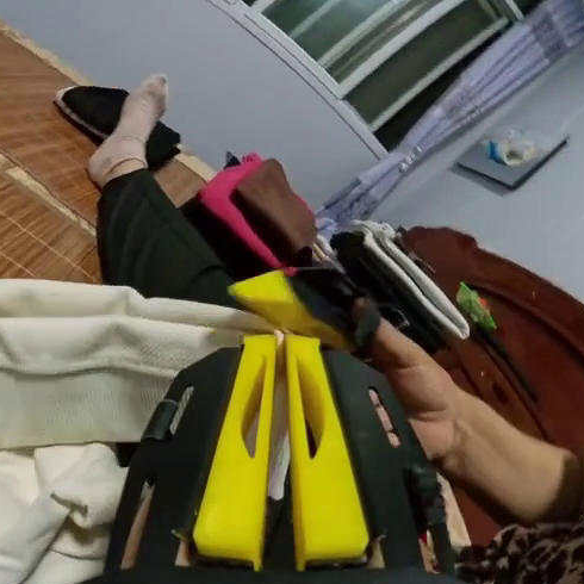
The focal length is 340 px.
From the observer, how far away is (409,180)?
2533 millimetres

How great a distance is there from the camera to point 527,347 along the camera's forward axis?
1.127m

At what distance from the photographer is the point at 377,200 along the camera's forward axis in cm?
251.0

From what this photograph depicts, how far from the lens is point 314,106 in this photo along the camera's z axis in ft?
7.421

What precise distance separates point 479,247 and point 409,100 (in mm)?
1490

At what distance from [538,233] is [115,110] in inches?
78.05

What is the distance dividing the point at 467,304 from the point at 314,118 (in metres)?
1.728

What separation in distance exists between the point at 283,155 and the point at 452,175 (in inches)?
50.12

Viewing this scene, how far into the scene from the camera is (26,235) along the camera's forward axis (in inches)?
18.62

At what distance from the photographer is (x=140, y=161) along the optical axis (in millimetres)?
737

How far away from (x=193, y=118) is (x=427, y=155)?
1.734 metres

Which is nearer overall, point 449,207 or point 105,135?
point 105,135

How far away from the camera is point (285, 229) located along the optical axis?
0.855 meters

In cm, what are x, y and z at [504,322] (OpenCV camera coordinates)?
(90.8, 10.0, 126.8)

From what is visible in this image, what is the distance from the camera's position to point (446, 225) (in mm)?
2091

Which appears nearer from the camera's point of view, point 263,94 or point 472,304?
point 472,304

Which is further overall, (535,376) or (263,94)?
(263,94)

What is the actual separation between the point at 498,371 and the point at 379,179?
179.1 centimetres

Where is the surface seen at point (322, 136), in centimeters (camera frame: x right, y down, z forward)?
(22.6, -115.3, 236.8)

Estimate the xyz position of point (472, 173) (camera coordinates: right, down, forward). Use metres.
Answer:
(1.301, -0.897, 2.200)

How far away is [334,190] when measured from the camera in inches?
101.05

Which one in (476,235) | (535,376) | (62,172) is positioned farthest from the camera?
(476,235)

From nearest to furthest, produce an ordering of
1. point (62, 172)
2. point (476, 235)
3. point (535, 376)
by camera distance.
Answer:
point (62, 172) → point (535, 376) → point (476, 235)
